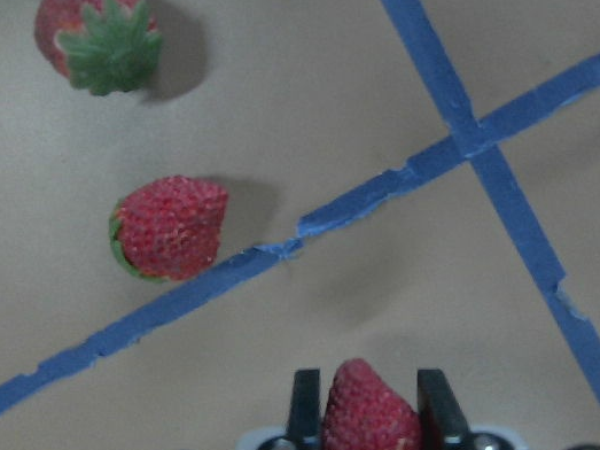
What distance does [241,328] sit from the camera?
0.183 meters

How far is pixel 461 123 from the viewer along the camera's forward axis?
0.160m

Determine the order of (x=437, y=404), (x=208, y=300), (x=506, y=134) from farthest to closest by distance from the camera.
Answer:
1. (x=208, y=300)
2. (x=506, y=134)
3. (x=437, y=404)

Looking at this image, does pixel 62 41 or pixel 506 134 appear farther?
pixel 506 134

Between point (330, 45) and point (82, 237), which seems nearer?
point (330, 45)

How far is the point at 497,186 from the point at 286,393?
0.099m

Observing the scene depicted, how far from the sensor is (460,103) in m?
0.159

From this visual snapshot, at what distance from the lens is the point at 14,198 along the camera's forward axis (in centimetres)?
18.2

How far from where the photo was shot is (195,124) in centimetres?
17.0

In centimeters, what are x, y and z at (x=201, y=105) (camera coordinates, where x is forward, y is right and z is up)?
(16.9, -3.1, 3.8)

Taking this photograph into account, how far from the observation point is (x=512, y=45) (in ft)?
0.505

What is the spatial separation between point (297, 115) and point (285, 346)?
0.254ft

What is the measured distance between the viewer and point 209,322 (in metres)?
0.184

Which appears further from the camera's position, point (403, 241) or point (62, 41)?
point (403, 241)

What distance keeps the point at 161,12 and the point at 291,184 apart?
6.6cm

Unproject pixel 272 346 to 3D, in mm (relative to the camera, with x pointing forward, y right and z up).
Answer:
(183, -9, -41)

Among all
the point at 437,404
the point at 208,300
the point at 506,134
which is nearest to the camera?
the point at 437,404

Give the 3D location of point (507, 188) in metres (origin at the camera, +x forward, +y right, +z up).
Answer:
(0.163, 0.065, 0.011)

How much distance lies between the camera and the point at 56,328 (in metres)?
0.191

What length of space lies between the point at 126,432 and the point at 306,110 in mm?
131

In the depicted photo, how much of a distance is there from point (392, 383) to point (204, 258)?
0.078 m

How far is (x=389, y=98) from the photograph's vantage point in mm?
161
